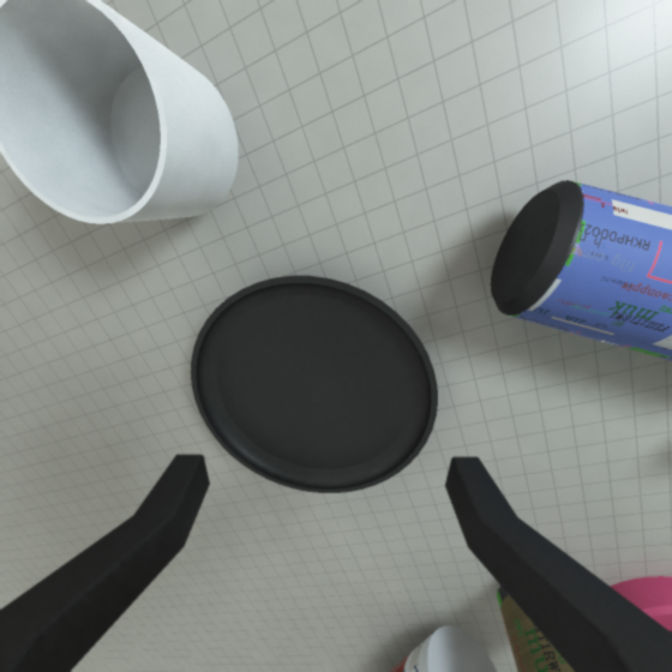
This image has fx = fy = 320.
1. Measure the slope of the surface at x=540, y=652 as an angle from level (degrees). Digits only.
90
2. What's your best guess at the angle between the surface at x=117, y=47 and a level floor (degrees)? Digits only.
90
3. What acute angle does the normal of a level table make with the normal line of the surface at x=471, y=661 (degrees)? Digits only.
90
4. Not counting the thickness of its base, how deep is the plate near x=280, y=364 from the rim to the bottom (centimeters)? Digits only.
0.9
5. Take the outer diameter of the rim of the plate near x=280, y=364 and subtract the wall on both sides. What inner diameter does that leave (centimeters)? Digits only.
14.1
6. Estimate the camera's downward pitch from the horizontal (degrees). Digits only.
66
